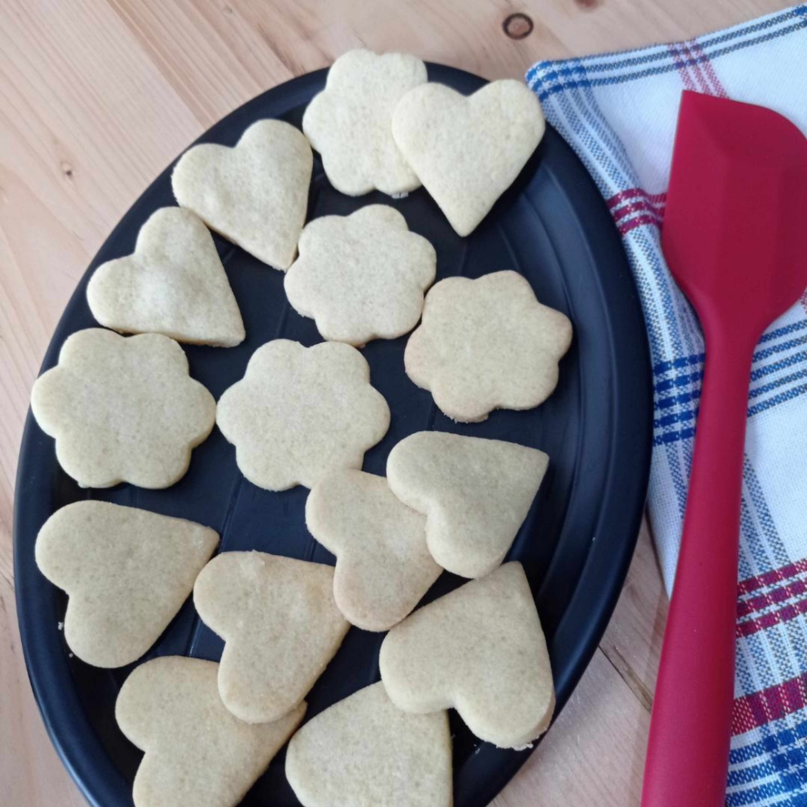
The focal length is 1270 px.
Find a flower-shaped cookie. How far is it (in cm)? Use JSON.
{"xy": [123, 408], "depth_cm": 43.8}
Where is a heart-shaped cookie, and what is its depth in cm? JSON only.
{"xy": [476, 659], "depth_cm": 40.3}
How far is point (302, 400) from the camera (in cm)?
44.0
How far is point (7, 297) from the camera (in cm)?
48.7
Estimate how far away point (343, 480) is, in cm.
42.6
